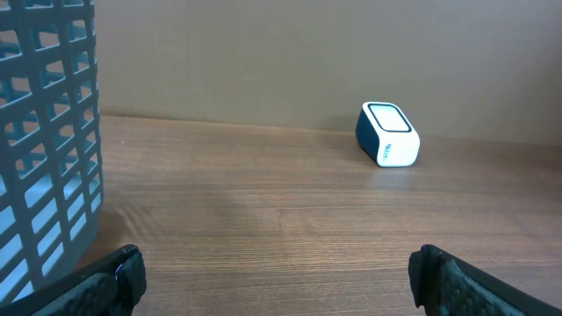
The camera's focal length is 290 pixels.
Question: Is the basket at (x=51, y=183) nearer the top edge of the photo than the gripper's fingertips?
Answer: yes

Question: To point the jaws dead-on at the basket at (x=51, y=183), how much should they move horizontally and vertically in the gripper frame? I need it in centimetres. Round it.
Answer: 17 cm left and 3 cm down

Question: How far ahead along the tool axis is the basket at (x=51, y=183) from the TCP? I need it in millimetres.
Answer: 104 mm

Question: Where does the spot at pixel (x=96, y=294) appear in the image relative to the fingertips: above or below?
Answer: below

